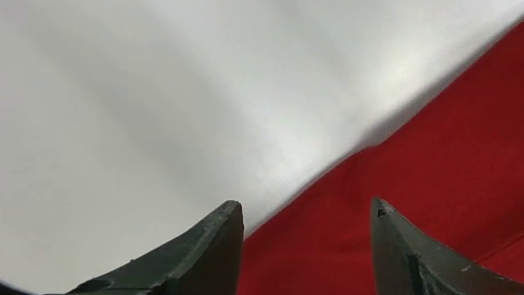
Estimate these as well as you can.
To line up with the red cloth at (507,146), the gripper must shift right.
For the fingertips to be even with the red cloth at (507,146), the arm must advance 82 mm.
